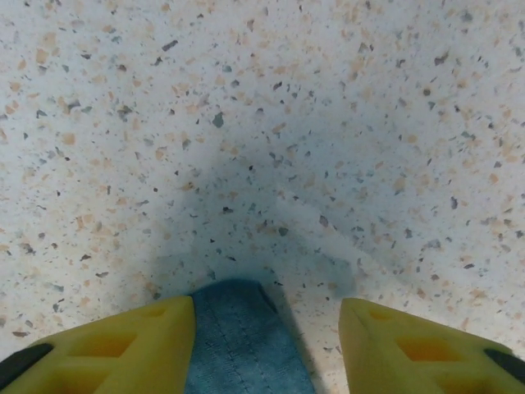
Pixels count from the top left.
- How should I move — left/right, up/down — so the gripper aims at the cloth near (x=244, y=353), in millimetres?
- 6 mm to the left / 13 mm down.
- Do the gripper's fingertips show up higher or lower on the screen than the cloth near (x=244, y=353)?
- Higher.
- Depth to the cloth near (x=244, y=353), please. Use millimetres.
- 95 mm.
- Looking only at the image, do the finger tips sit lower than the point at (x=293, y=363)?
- No.
